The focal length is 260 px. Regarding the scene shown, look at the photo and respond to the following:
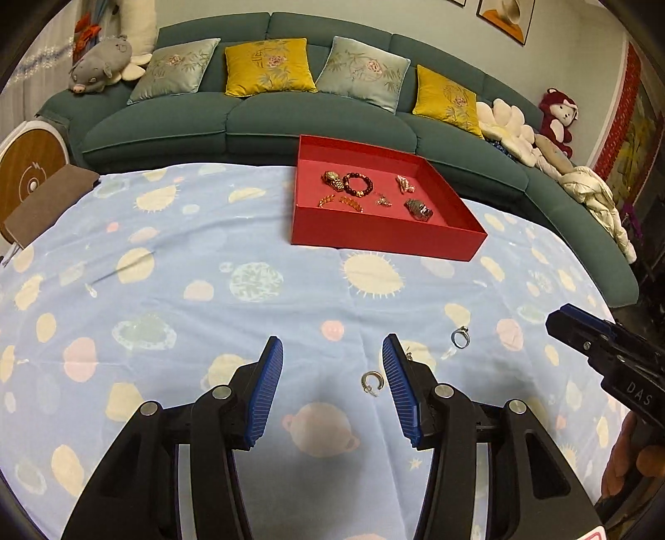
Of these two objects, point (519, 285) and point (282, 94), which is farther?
point (282, 94)

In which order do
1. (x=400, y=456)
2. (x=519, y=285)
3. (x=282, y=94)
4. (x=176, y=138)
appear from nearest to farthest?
1. (x=400, y=456)
2. (x=519, y=285)
3. (x=176, y=138)
4. (x=282, y=94)

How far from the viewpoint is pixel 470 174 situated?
0.910 metres

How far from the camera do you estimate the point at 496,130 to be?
42.41 inches

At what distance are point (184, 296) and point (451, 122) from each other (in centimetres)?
138.2

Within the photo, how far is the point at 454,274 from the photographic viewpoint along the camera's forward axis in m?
0.293

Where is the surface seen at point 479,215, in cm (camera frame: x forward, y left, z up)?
(42.7, -28.0, 12.3)

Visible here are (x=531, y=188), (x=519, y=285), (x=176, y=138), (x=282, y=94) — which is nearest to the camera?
(x=519, y=285)

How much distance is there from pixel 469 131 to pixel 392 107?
0.429m

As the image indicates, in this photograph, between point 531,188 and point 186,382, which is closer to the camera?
point 186,382

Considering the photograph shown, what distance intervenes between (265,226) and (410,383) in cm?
24.9

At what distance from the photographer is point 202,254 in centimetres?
24.1

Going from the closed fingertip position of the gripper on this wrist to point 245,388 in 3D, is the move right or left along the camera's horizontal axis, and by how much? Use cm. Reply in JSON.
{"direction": "left", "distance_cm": 2.9}

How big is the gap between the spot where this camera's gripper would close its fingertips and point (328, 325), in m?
0.085

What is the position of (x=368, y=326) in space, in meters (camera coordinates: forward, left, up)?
(0.222, -0.030, -0.041)

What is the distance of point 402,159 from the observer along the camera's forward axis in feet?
1.431

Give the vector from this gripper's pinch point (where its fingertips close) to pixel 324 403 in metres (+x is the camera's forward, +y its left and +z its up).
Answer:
(0.040, 0.007, -0.054)

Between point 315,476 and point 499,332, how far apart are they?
0.238 m

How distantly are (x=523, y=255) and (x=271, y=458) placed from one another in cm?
47.8

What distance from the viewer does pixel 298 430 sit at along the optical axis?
0.503ft

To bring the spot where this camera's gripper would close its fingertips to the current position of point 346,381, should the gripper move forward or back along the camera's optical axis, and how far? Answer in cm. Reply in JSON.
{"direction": "forward", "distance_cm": 5.5}

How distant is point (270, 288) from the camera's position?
0.755 ft

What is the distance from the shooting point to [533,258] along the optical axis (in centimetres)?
37.6

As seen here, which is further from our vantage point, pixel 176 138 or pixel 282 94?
pixel 282 94

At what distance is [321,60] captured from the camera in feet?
3.155

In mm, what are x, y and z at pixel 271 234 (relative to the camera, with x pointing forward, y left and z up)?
(278, 70, 50)

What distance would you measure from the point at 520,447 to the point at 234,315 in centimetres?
20.9
